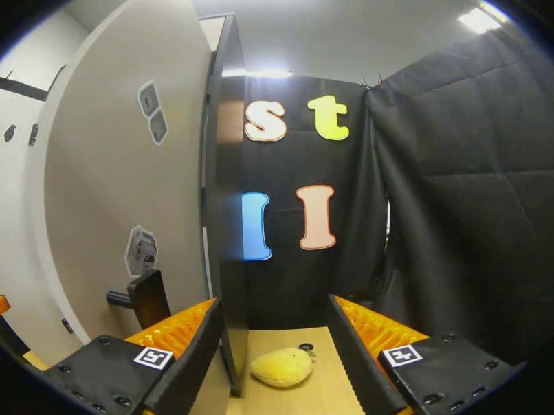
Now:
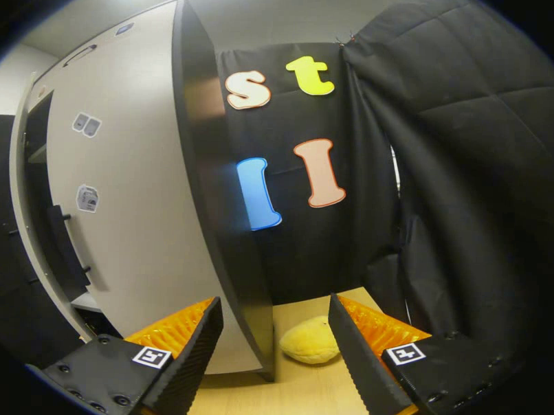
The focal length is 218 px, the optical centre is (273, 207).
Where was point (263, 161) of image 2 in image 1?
[265, 198]
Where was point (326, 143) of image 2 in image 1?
[328, 191]
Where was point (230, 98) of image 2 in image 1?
[247, 127]
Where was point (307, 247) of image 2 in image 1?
[288, 284]
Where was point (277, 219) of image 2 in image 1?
[267, 254]
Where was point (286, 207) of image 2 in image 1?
[278, 244]
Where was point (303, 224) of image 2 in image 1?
[290, 262]
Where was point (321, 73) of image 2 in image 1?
[339, 117]
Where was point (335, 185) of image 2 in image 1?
[328, 231]
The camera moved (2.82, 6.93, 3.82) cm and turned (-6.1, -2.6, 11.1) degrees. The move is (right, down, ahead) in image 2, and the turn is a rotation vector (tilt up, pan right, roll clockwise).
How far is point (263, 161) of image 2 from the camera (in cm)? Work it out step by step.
Same point in image 1: (265, 198)
Lens distortion: too large to triangulate
Depth ≈ 74.5 cm
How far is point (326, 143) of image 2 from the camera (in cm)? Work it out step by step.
Same point in image 1: (328, 191)
Lens distortion: too large to triangulate
Depth ≈ 85.1 cm
